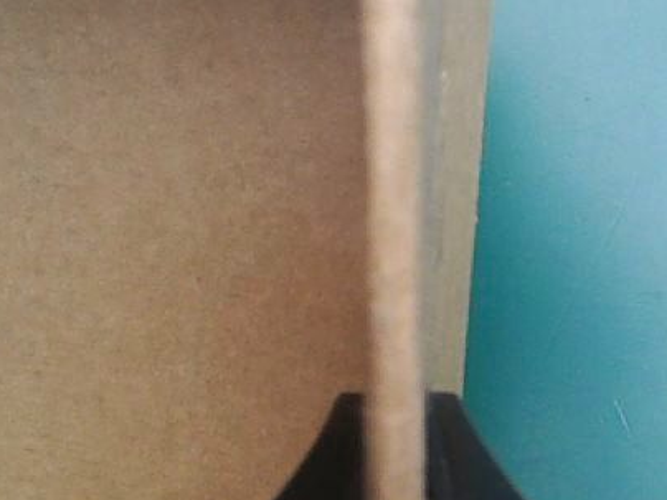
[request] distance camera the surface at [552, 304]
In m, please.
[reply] Close to 0.243 metres.
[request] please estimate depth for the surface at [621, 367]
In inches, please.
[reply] The surface at [621, 367] sits about 9.4 inches away.
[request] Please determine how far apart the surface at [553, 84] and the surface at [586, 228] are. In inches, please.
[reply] ~1.7 inches
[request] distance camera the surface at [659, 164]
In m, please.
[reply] It's about 0.233 metres away.
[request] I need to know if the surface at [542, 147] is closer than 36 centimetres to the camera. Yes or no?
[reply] Yes
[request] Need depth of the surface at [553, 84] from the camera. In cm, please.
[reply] Approximately 24.1 centimetres.
